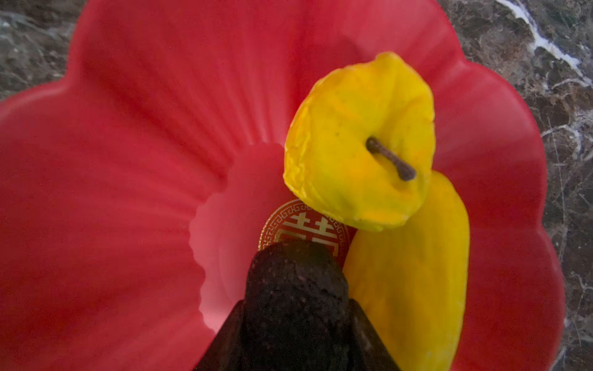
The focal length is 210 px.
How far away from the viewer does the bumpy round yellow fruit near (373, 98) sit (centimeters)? 8 centimeters
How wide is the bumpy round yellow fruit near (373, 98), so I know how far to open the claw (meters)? 0.06 meters
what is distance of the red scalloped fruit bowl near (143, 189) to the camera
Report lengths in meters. 0.10 meters
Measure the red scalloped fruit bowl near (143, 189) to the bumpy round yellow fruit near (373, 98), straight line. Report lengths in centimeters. 11 centimeters
